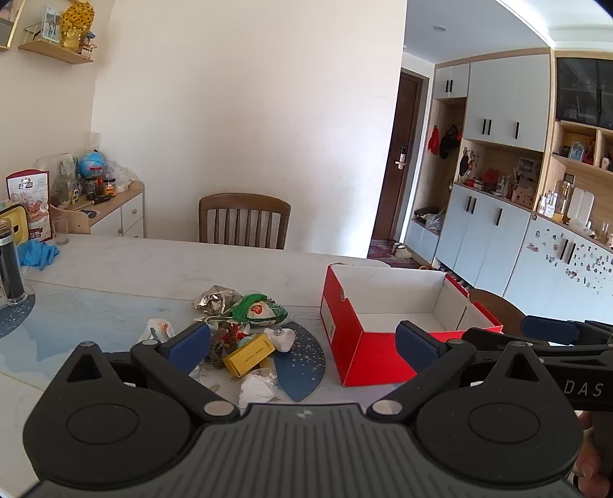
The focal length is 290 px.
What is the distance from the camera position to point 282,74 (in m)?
1.220

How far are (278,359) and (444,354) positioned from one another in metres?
0.388

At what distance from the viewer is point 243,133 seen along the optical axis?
1310mm

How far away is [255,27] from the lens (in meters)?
1.086

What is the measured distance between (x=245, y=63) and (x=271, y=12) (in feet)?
1.095

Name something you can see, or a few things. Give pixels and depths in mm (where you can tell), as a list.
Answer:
- white table (153, 268): 637 mm
- cluttered sideboard (115, 207): 980 mm
- yellow box (249, 354): 386 mm
- silver foil wrapper (213, 299): 504 mm
- dark bottle (10, 264)
- open red box (353, 337): 386 mm

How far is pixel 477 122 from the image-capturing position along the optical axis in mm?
2067

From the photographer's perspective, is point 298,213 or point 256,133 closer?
point 256,133

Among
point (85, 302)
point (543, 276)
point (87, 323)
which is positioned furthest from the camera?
point (543, 276)

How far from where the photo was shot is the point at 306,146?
139.4 cm

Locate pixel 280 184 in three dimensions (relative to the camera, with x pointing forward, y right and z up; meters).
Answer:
(1.451, -0.120, 0.363)

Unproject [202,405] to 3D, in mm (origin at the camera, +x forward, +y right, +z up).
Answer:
(61, -25, -37)

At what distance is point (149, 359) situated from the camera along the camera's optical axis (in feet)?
0.265

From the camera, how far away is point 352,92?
4.310ft

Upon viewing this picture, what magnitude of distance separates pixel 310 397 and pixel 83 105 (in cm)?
157.7

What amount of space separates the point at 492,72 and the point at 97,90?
297.0cm

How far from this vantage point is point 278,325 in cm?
52.6

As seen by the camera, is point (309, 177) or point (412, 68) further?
point (412, 68)
